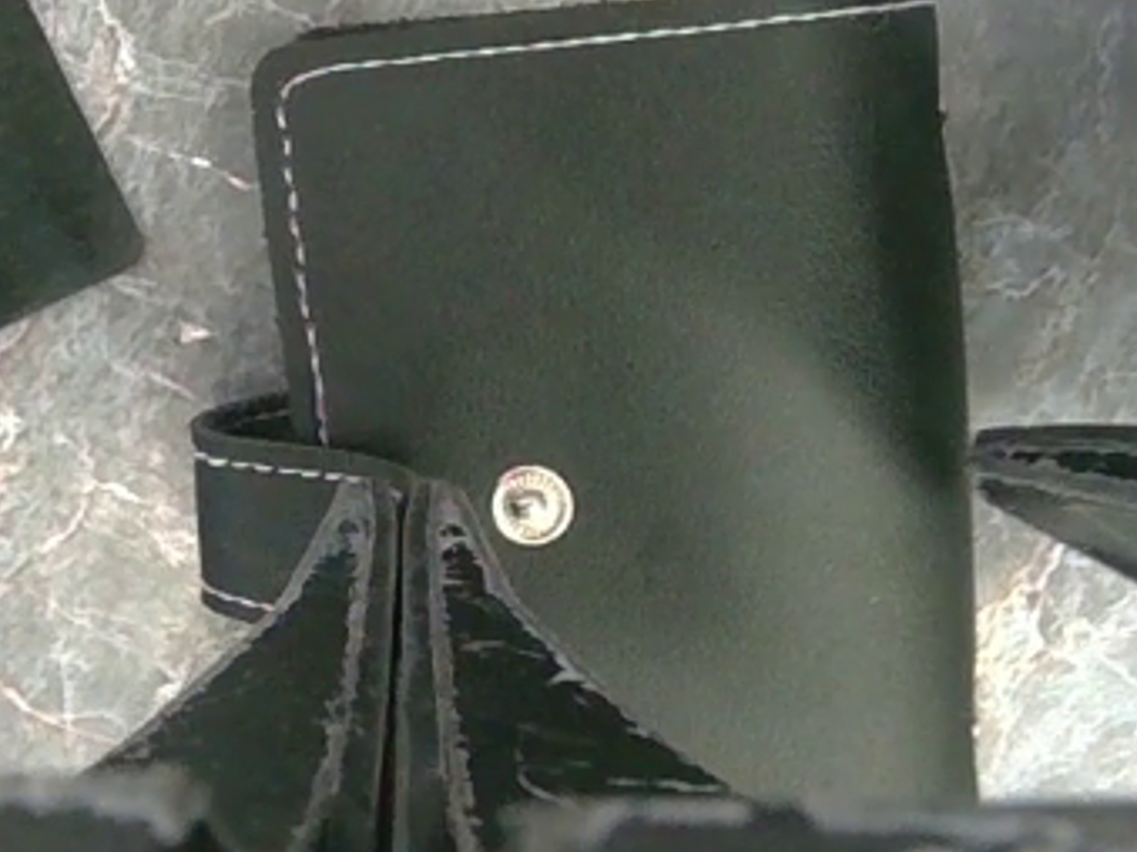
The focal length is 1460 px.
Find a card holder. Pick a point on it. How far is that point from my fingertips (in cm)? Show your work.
Where the fingertips would meet: at (402, 518), depth ≈ 14.9 cm
Card holder: at (612, 199), depth ≈ 15.4 cm
Forward = object depth - fingertip depth = 15.4 - 14.9 = 0.5 cm
Right of the fingertips ≈ 2.2 cm
Down from the fingertips ≈ -3.3 cm
Distance = sqrt(forward^2 + right^2 + down^2) = sqrt(0.5^2 + 2.2^2 + (-3.3)^2) = 4.0 cm
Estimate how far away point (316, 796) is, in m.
0.075
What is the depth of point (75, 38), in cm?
16.9
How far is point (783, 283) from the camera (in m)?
0.157
